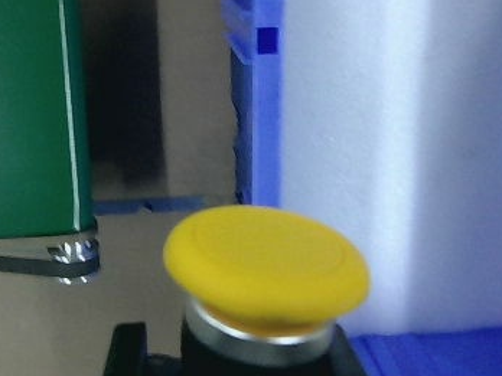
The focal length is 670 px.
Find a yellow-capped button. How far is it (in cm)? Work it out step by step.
Position in the image: (276, 274)
Edges: (169, 271), (367, 271)
Size in pixels = 367 - 169 = 198 px
Actual size ≈ 4.2 cm
Depth = focal length * actual size / size in pixels = 670 * 4.2 / 198 = 14.2 cm
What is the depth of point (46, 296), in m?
0.435
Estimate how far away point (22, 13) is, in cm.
31.8
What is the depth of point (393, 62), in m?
0.365
